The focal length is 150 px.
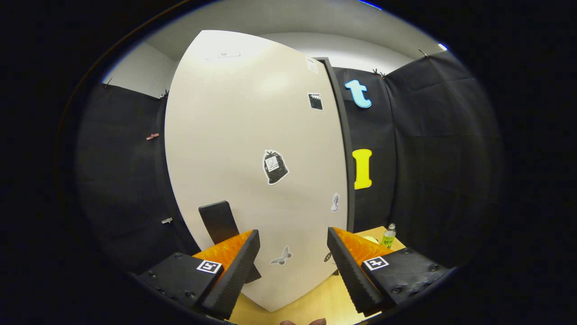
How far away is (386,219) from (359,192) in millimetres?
475

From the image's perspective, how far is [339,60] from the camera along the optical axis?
0.96 metres

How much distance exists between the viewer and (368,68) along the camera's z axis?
973 mm

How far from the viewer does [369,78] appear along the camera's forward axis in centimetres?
97.4

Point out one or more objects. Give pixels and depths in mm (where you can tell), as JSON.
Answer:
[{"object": "black handle", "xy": [219, 223]}, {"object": "light wooden table", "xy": [315, 303]}, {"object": "small green bottle", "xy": [388, 235], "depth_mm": 560}]

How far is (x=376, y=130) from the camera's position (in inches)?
40.08

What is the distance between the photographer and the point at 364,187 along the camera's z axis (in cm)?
106.1

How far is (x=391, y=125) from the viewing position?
1.01 meters

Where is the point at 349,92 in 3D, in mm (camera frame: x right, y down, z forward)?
(461, -702, 981)

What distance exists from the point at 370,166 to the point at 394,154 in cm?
27.6

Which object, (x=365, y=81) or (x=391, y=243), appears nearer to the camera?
(x=391, y=243)

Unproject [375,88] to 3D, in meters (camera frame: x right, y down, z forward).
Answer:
(0.746, -0.816, 0.983)

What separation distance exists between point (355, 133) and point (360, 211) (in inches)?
28.05

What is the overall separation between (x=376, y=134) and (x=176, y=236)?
6.057 ft

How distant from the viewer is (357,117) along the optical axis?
39.56 inches

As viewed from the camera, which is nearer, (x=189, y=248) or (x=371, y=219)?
(x=189, y=248)

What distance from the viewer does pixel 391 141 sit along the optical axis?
1028mm

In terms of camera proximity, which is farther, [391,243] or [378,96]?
[378,96]
